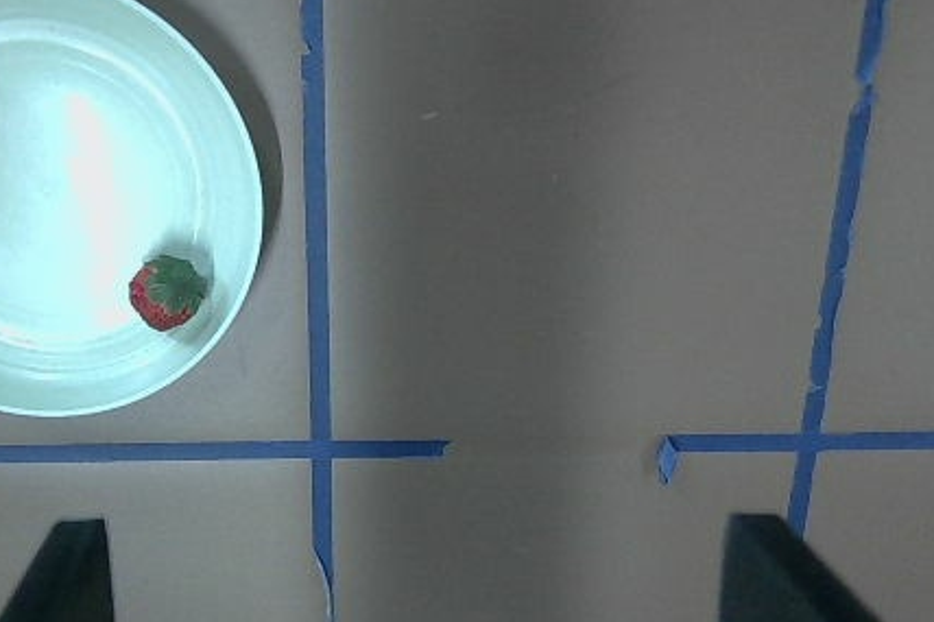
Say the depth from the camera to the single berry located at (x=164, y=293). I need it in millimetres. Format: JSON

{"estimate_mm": 439}

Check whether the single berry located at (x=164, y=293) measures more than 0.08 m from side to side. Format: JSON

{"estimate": false}

